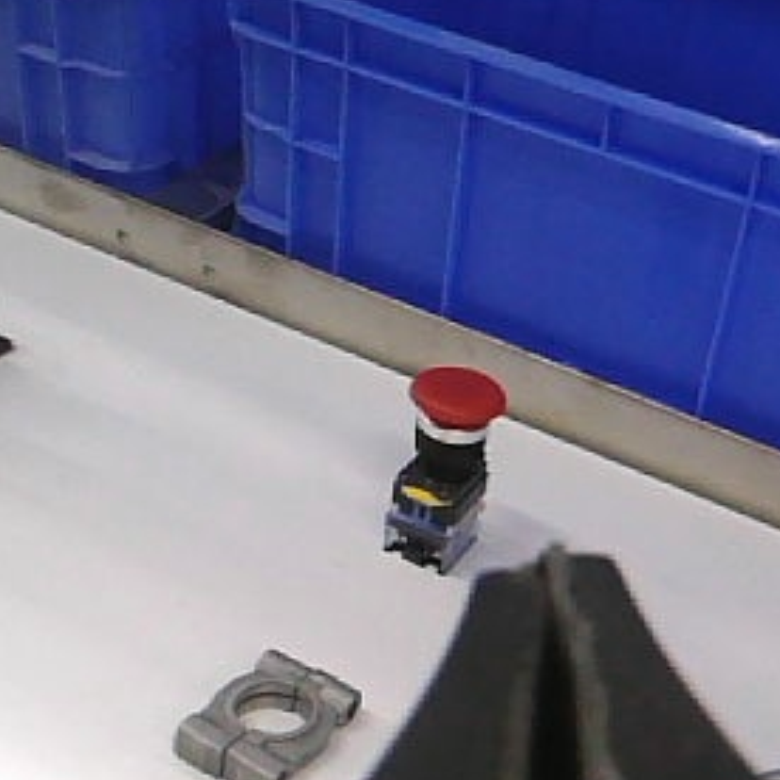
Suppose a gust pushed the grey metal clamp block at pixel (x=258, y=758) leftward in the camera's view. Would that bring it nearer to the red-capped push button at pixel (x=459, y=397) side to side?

no

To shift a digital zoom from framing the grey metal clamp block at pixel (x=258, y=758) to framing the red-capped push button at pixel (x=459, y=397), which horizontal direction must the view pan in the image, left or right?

right

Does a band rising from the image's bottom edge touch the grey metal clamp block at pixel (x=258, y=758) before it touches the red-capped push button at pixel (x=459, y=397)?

yes

